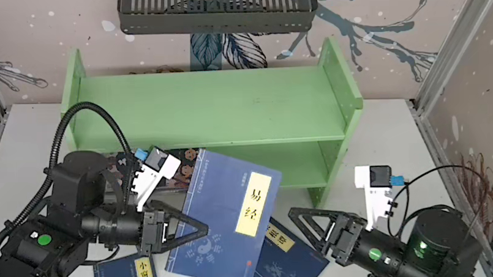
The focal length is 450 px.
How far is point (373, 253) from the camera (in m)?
0.587
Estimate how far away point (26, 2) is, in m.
1.029
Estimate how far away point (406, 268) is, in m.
0.567
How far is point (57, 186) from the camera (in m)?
0.554
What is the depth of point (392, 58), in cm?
115.8
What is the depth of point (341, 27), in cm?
109.0
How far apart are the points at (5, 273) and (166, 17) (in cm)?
73.8
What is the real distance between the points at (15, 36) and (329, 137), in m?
0.791
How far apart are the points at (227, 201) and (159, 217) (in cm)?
10.7
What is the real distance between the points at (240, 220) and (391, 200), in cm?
21.1
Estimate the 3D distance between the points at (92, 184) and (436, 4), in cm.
92.7
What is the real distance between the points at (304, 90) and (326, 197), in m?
0.237
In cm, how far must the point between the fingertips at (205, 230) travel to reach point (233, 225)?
4.2
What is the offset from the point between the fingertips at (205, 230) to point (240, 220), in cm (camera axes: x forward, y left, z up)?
0.2, -5.1, 1.4
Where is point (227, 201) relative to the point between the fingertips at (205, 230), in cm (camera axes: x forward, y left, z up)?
-1.2, -3.1, 4.4
